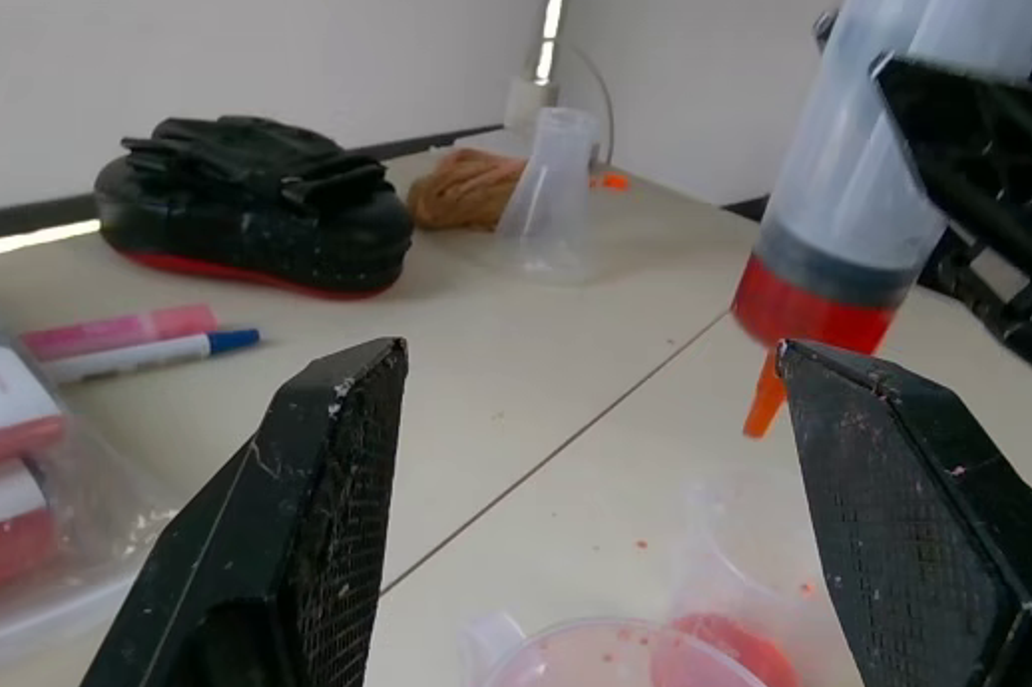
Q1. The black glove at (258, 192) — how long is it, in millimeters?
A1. 222

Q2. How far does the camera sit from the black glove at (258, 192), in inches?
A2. 20.3

